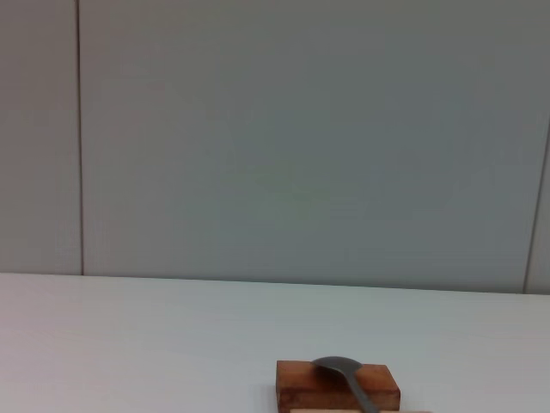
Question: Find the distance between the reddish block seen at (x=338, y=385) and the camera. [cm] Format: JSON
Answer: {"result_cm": 25.7}

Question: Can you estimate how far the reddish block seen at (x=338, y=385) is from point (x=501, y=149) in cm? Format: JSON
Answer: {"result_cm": 29.1}

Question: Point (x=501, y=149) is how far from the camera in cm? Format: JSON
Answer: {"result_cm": 45.4}

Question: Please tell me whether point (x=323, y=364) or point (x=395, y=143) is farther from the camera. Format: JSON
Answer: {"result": "point (x=395, y=143)"}

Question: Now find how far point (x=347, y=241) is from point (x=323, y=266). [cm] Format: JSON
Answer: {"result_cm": 3.1}

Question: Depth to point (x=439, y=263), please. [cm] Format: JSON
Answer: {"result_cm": 47.2}

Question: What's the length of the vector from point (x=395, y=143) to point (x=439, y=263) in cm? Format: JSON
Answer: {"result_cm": 11.7}

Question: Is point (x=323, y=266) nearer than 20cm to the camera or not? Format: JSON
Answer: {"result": false}

